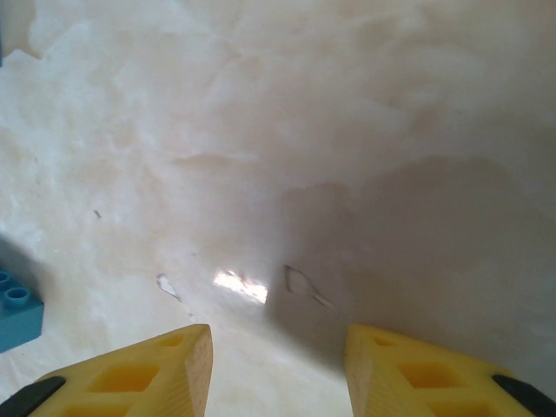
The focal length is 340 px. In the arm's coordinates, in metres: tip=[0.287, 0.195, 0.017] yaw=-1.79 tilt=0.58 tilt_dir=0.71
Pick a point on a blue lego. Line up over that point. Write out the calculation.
Blue lego: pixel (22, 310)
Spot straight below the gripper: (293, 329)
Gap right in the picture ≈ -0.127 m
Gap up in the picture ≈ -0.015 m (measured parallel to the ground, though from here the point appears above the landing spot)
Picture right, in the arm's axes = (cos(yaw), sin(yaw)) = (cos(-1.79), sin(-1.79)) = (-0.217, -0.976)
Picture up, in the arm's axes = (-sin(yaw), cos(yaw)) = (0.976, -0.217)
Move = gap right * picture right + gap up * picture up = -0.127 * (-0.217, -0.976) + (-0.015) * (0.976, -0.217) = (0.013, 0.127) m
Target = tip + move = (0.287, 0.195) + (0.013, 0.127) = (0.300, 0.322) m
Length of the move = sqrt(0.013^2 + 0.127^2) = 0.128 m
Lined up before moving (within 0.02 m)? 0.128 >= 0.02, so no
